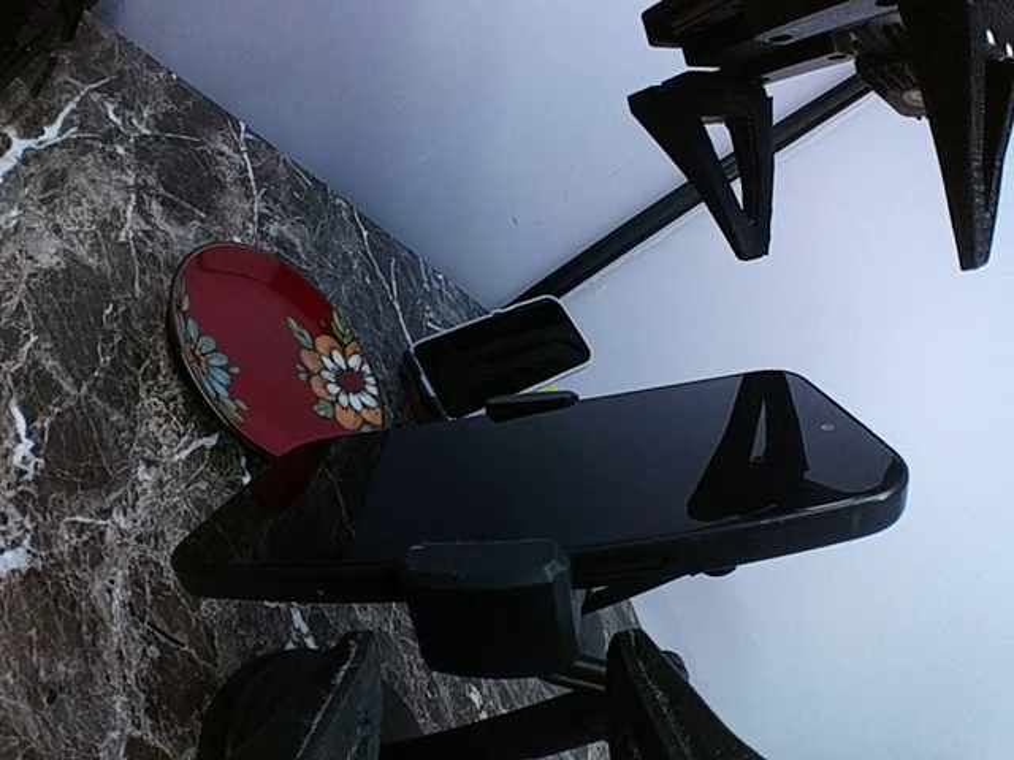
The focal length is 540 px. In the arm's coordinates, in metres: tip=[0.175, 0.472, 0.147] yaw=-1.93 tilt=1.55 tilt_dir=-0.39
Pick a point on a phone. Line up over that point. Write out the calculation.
Phone: at (539, 475)
Where the gripper would land: (494, 656)
Offset right in the image ≈ -0.011 m (as if seen from straight overhead; perspective puts the point's pixel right of the landing spot)
Offset up in the image ≈ 0.031 m
Image right, in the arm's axes = (cos(yaw), sin(yaw)) = (cos(-1.93), sin(-1.93)) = (-0.352, -0.936)
Image up, in the arm's axes = (-sin(yaw), cos(yaw)) = (0.936, -0.352)
Move = offset right × image right + offset up × image up = -0.011 × (-0.352, -0.936) + 0.031 × (0.936, -0.352) = (0.033, -0.001) m
Target = tip + move = (0.175, 0.472) + (0.033, -0.001) = (0.208, 0.471) m
Length of the move = √(0.033² + (-0.001)²) = 0.033 m
Lined up before the move (within 0.02 m)? 0.033 ≥ 0.02, so no
